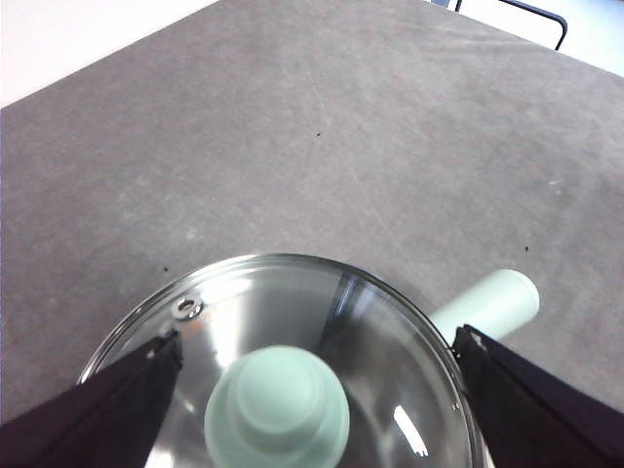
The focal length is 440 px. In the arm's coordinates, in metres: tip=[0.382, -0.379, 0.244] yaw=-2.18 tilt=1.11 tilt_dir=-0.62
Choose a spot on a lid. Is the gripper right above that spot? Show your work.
Lid: at (241, 306)
Spot straight below the gripper: (321, 384)
Gap right in the picture ≈ -0.036 m
Gap up in the picture ≈ 0.049 m
Picture right, in the arm's axes = (cos(yaw), sin(yaw)) = (cos(-2.18), sin(-2.18)) = (-0.572, -0.820)
Picture up, in the arm's axes = (-sin(yaw), cos(yaw)) = (0.820, -0.572)
Move = gap right × picture right + gap up × picture up = -0.036 × (-0.572, -0.820) + 0.049 × (0.820, -0.572) = (0.061, 0.001) m
New position = tip + move = (0.382, -0.379) + (0.061, 0.001) = (0.443, -0.378) m
Length of the move = √(0.061² + 0.001²) = 0.061 m
Lined up (within 0.02 m)? 0.061 ≥ 0.02, so no
